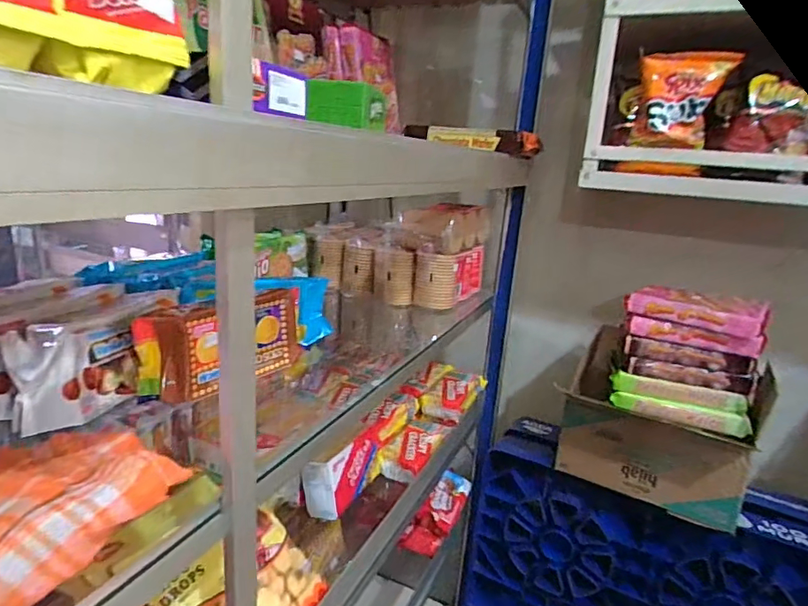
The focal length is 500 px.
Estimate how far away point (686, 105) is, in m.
0.79
